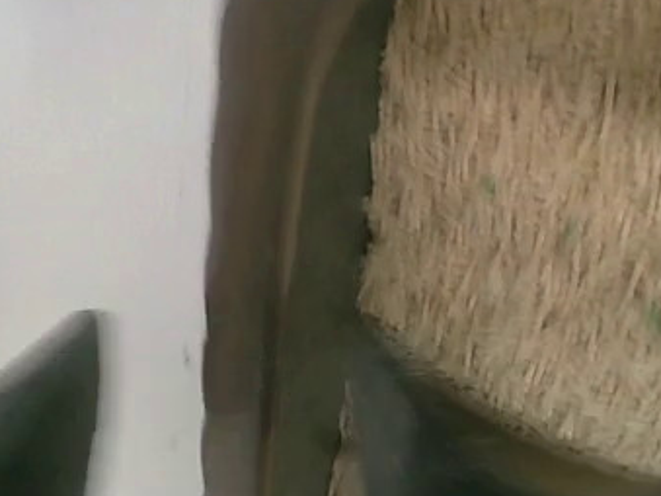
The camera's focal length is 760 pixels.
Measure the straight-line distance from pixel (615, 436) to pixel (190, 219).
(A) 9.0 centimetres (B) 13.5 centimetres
B
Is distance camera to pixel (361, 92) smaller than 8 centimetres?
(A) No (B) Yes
A
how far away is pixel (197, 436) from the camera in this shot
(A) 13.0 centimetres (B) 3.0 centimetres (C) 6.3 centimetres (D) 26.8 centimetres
D
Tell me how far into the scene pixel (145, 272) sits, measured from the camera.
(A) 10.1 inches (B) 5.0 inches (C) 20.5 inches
A
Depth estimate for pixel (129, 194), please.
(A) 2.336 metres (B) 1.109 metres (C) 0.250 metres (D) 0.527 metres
C
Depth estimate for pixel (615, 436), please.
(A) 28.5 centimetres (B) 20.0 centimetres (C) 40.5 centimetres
B
